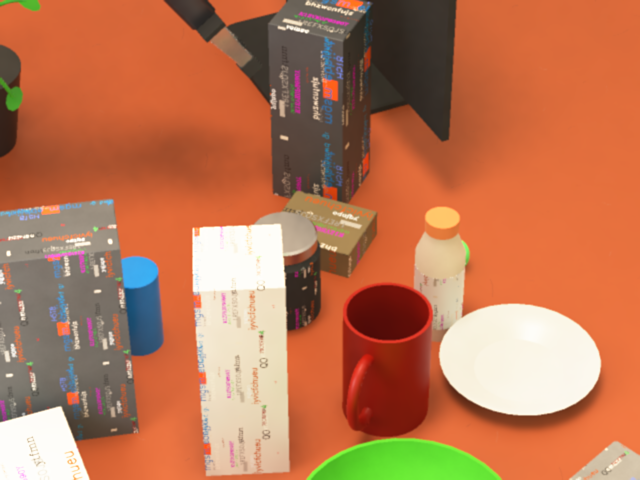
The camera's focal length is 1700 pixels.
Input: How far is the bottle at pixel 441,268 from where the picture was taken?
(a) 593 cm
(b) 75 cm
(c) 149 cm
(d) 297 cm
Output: (c)
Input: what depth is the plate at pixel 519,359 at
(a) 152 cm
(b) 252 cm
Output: (a)
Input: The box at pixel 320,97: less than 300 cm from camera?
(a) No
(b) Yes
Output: (b)
